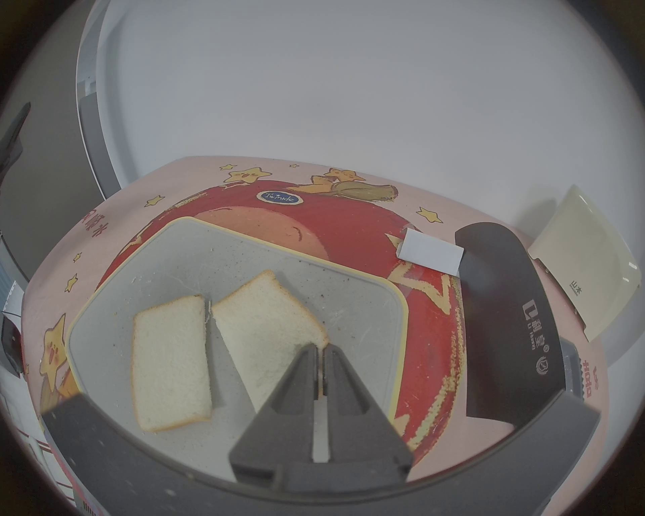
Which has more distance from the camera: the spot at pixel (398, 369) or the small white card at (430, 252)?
The small white card at (430, 252) lies farther out.
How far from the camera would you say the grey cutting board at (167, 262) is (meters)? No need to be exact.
0.13 m or so.
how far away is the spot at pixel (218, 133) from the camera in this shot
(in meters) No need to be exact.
About 0.35 m.
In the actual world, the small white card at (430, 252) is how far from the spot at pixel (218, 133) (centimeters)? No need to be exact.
About 52 cm, straight-line.
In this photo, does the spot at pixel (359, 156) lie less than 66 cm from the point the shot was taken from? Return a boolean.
true
